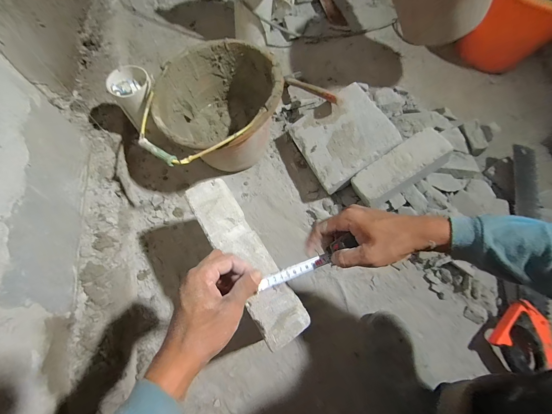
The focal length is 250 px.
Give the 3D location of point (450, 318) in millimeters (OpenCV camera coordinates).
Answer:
(393, 252, 570)

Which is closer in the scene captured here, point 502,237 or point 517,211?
point 502,237

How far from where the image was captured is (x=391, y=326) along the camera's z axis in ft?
1.642

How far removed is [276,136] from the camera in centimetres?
71.6

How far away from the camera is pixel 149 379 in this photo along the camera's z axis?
0.213 m

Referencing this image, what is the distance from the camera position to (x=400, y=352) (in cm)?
49.4

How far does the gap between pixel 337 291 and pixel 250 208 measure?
0.928ft

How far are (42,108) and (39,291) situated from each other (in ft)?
1.067

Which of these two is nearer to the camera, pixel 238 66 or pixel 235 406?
pixel 235 406

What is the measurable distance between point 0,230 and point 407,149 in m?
0.706

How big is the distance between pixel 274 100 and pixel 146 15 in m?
0.796

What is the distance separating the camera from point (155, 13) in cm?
92.8

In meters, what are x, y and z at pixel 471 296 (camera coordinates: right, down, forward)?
(0.445, 0.203, 0.574)

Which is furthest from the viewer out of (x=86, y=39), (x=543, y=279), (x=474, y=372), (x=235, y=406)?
(x=86, y=39)

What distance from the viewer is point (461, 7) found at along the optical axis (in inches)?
21.83

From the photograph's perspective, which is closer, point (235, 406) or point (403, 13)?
point (235, 406)

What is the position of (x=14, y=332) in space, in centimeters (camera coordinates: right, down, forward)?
(-36.4, 17.5, 35.1)

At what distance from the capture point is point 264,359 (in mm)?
520

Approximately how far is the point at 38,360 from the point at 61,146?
1.245ft

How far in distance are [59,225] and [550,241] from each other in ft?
2.292

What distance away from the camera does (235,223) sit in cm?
41.2

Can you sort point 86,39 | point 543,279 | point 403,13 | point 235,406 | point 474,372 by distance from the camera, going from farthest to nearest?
1. point 86,39
2. point 403,13
3. point 474,372
4. point 235,406
5. point 543,279

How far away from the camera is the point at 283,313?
1.193 ft
